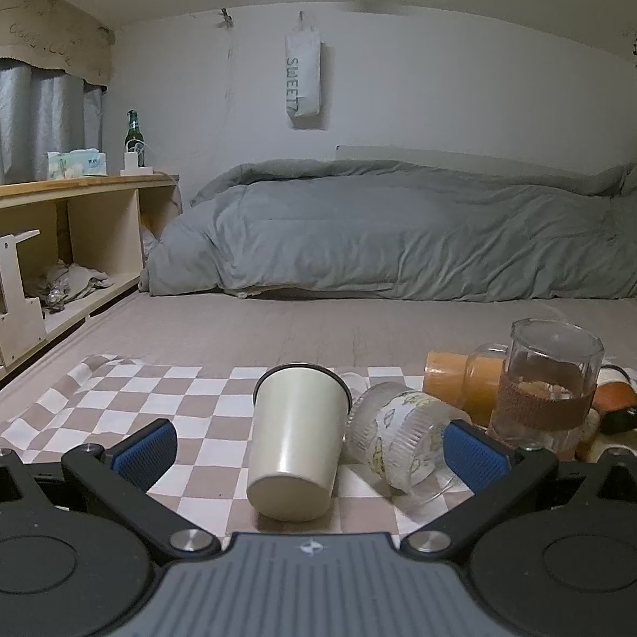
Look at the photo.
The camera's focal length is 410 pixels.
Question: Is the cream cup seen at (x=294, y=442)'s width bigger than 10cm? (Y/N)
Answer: N

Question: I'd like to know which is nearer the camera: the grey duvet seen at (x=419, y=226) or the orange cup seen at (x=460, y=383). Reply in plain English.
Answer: Should be the orange cup.

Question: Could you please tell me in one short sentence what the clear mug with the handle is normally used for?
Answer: It is normally used for drinking beverages.

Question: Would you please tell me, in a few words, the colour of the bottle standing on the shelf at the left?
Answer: Dark green

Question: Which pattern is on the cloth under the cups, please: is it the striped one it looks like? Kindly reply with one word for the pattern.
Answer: Checkered

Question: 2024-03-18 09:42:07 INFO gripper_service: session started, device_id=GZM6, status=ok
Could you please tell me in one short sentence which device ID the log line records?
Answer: The device ID recorded in the log line is GZM6.

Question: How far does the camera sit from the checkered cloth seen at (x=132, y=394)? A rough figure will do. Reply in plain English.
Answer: The camera is 41cm from the checkered cloth seen at (x=132, y=394).

